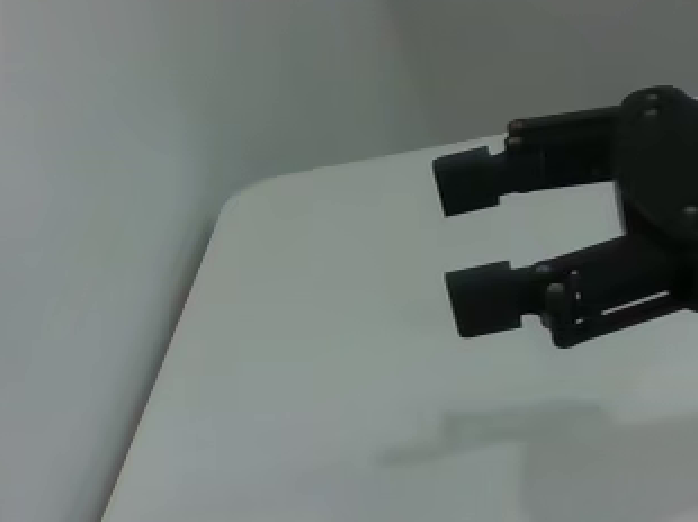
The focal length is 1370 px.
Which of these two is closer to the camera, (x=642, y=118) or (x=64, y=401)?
(x=642, y=118)

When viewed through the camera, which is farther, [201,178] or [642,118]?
[201,178]

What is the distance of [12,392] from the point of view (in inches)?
17.91

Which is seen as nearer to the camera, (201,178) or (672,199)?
(672,199)

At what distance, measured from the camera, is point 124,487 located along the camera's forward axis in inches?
19.44

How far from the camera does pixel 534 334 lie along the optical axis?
0.51 metres

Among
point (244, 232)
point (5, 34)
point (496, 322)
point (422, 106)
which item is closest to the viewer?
point (496, 322)

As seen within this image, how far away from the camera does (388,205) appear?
608 millimetres

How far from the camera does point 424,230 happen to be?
58.3cm

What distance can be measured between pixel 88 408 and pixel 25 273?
0.06 m

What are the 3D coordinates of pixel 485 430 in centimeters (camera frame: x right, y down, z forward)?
(4.7, 5.9, 47.1)

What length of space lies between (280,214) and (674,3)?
352mm

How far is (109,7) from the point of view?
56.1 centimetres

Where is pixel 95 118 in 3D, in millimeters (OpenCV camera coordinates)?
(-100, -56, 539)

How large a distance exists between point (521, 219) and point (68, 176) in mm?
186

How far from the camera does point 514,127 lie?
0.36m

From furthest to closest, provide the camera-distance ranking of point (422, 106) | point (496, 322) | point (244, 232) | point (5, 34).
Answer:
point (422, 106)
point (244, 232)
point (5, 34)
point (496, 322)

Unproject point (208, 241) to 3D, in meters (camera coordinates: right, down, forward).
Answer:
(-0.066, -0.009, 0.642)

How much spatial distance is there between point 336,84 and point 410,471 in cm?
44.5

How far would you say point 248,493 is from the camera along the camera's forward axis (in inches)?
18.62

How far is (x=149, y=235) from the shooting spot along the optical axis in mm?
577

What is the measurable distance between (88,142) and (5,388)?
0.12m

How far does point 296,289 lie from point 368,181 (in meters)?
0.08
